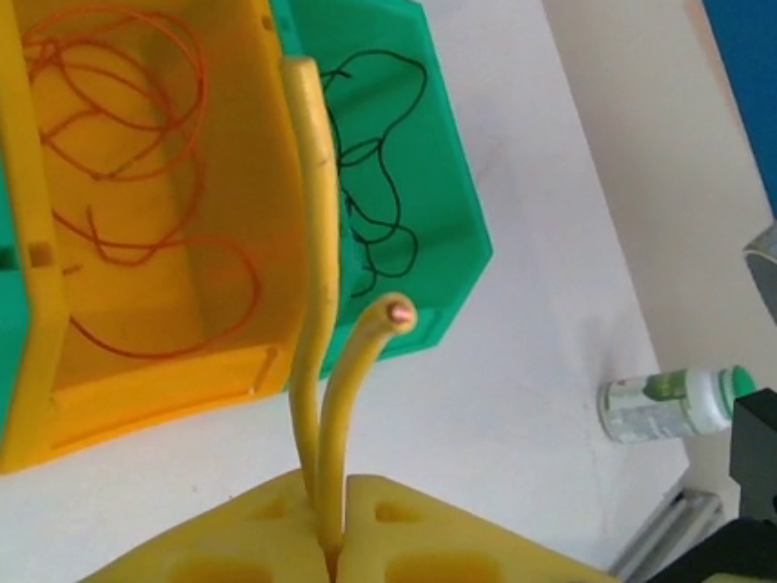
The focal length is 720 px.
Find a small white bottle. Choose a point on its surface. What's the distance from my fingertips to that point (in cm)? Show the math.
Where the fingertips would meet: pixel (339, 513), depth ≈ 9.4 cm
Small white bottle: pixel (672, 405), depth ≈ 53.7 cm
Forward = object depth - fingertip depth = 53.7 - 9.4 = 44.3 cm
Right of the fingertips ≈ 25.9 cm
Down from the fingertips ≈ 8.5 cm
Total distance = √(forward² + right² + down²) = √(44.3² + 25.9² + 8.5²) = 52.0 cm
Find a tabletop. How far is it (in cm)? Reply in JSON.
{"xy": [509, 413], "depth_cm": 48.2}
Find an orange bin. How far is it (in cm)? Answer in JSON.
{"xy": [0, 104], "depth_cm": 19.4}
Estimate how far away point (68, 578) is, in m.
0.250
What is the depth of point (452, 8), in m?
0.583
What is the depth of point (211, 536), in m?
0.073
